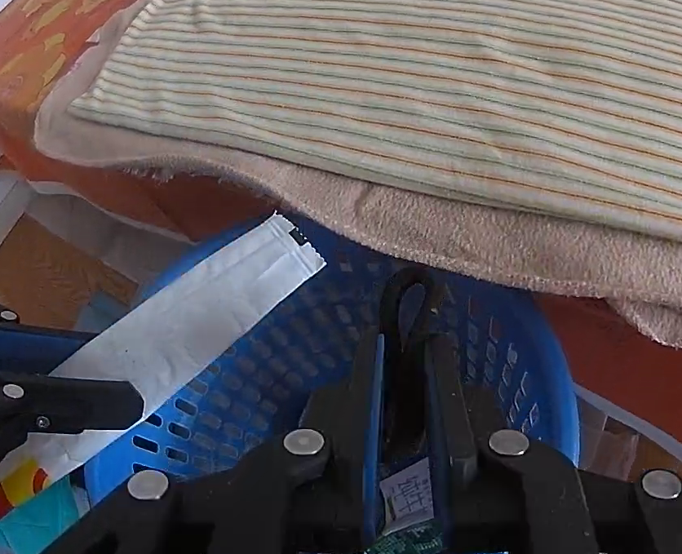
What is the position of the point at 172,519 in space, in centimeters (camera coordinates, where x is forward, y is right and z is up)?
(6.7, -2.6, -3.7)

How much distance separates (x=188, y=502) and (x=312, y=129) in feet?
0.614

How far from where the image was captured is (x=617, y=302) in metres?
0.159

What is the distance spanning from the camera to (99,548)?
0.058 meters

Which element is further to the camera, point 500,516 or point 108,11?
point 108,11

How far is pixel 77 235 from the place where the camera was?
0.723 m

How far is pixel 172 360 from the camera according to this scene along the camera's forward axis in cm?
16.6

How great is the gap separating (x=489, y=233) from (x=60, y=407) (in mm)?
164

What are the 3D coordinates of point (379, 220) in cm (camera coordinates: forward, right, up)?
(20.0, 1.5, 2.2)

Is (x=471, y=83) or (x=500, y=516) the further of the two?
(x=471, y=83)

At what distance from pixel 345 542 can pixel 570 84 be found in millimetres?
214

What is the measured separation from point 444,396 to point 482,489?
23 mm

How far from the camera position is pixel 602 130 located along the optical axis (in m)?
0.187

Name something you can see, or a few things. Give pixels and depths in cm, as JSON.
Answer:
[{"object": "striped cloth", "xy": [513, 55], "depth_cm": 22.0}]

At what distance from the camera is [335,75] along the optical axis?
243 mm

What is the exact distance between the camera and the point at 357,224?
20.2 centimetres

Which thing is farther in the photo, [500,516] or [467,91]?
[467,91]

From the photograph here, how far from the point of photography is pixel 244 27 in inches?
11.35
